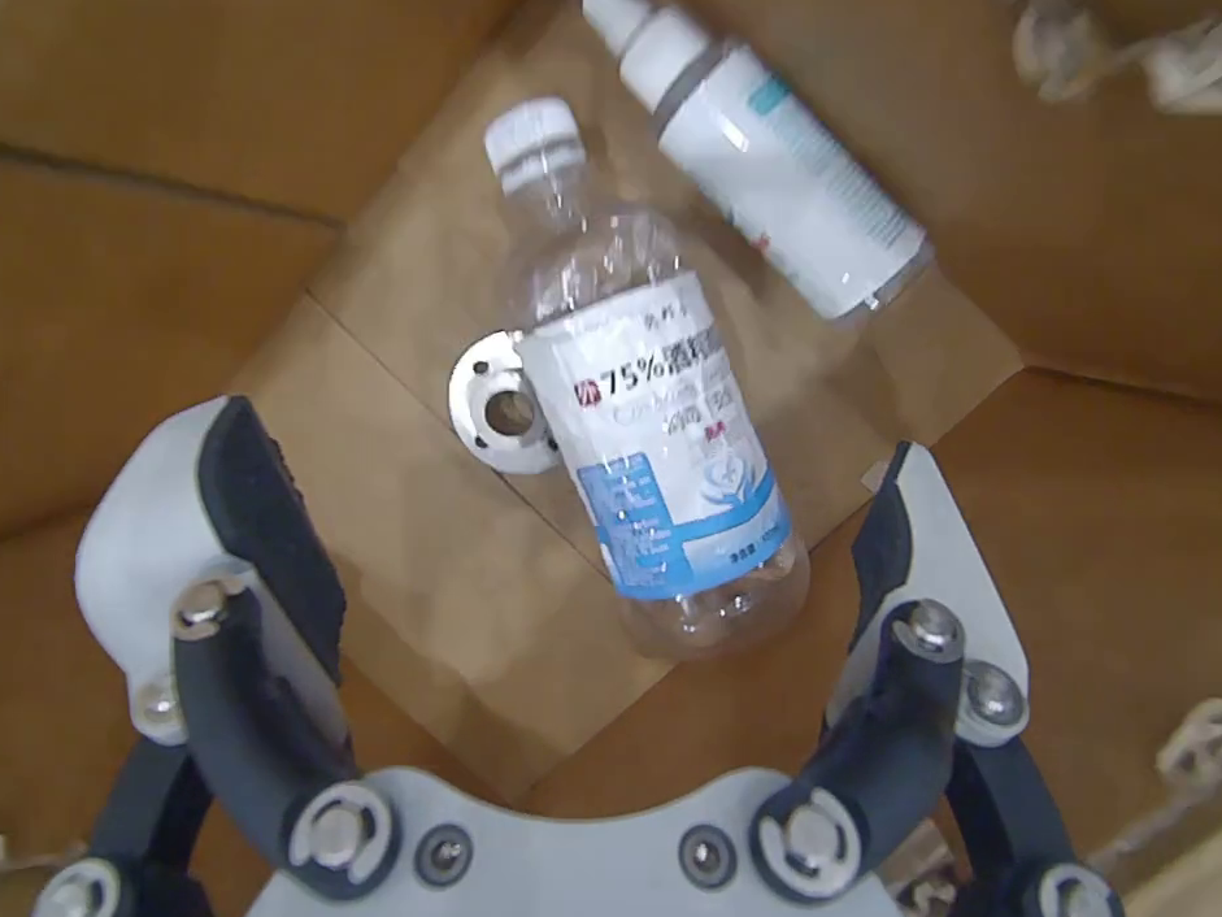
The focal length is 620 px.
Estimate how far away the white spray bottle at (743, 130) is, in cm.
18.0
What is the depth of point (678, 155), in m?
0.19
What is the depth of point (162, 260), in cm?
17.1
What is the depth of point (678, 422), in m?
0.18
